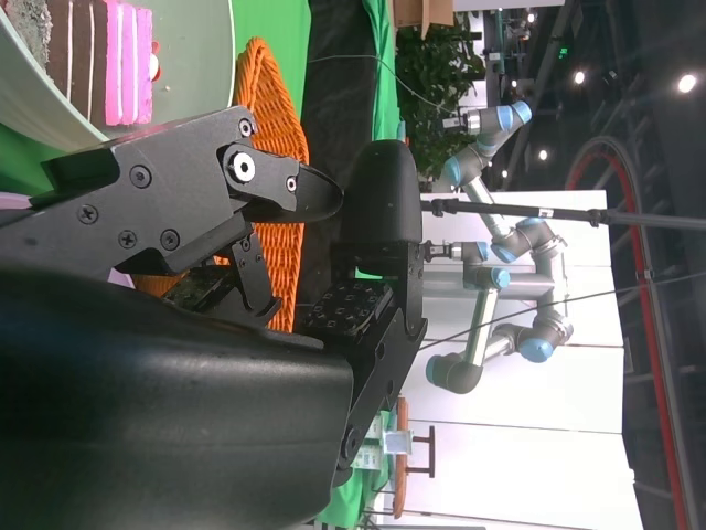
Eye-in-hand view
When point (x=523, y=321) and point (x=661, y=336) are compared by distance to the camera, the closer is point (x=523, y=321).
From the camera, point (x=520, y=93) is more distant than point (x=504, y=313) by 3.70 m.
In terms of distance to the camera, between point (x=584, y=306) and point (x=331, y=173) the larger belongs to point (x=584, y=306).
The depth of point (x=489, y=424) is 1.88 m.
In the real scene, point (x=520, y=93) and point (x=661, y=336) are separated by 3.40 m, point to point.
